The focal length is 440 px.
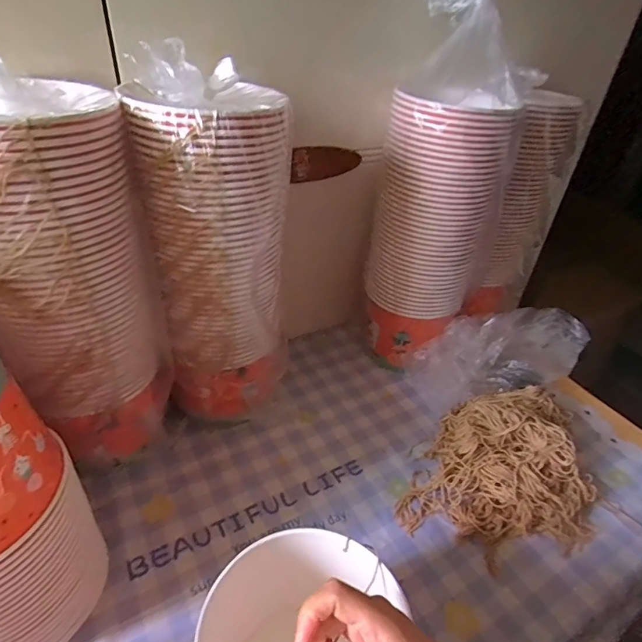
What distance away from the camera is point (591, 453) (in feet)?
2.29

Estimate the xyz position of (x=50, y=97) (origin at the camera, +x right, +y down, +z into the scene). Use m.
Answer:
(-0.229, -0.189, 0.382)

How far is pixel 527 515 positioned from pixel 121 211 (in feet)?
1.93

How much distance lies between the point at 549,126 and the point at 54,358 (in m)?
0.72

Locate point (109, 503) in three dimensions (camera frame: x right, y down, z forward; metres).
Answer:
(-0.262, 0.227, 0.555)

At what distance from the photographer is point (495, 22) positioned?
51.6cm

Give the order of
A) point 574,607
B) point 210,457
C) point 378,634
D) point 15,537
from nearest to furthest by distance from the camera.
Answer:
point 378,634, point 15,537, point 574,607, point 210,457

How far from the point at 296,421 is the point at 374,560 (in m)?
0.29

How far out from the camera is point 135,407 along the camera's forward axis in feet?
1.74

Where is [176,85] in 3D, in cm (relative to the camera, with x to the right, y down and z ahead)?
(-13.1, -21.3, 40.5)

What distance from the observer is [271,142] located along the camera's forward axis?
43.1cm

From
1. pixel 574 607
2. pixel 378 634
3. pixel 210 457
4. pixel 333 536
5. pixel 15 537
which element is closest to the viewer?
pixel 378 634

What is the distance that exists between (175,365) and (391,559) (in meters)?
0.35

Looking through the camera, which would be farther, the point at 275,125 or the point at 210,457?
the point at 210,457

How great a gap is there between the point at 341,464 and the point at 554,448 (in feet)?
0.96

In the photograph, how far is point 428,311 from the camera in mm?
704

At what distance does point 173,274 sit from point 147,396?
0.507 feet

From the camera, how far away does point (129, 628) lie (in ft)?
1.47

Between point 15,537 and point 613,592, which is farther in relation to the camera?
point 613,592

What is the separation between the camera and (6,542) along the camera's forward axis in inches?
13.25

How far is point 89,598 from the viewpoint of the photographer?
0.46 metres

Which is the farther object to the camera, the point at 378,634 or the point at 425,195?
the point at 425,195

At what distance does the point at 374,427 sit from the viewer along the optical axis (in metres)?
0.68
